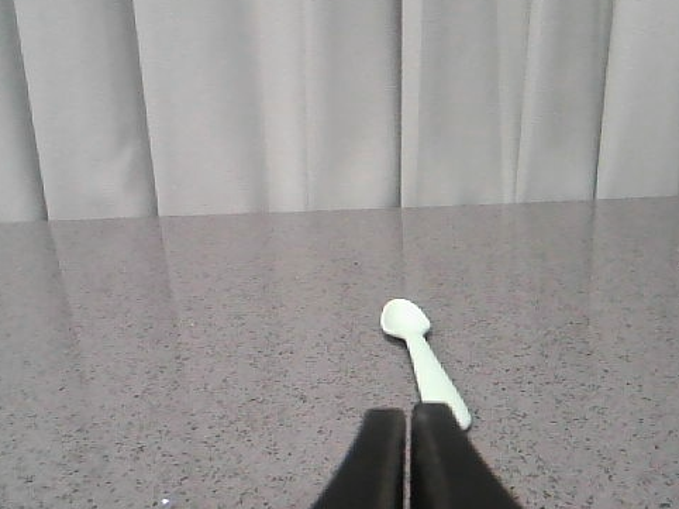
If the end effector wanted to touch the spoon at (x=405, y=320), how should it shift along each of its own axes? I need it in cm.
right: 0.7, then down: 12.8, then forward: 32.7
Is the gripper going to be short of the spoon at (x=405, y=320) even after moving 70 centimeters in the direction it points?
No
